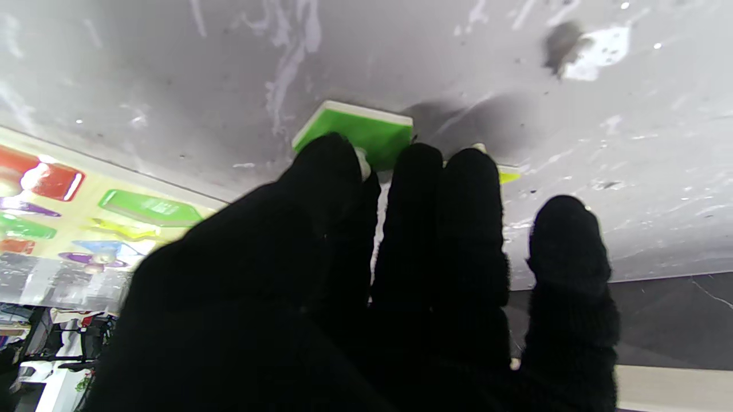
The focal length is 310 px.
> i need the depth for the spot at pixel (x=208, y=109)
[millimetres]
I'd estimate 102 mm.
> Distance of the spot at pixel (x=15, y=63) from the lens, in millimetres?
Roughly 85 mm.
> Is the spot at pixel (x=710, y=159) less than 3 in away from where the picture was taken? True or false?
False.
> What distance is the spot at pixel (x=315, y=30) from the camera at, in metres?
Looks like 0.075 m.
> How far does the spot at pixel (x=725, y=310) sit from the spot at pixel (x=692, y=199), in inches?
About 8.5 in apart.
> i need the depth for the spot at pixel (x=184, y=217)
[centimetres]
Roughly 18.3 cm from the viewpoint.
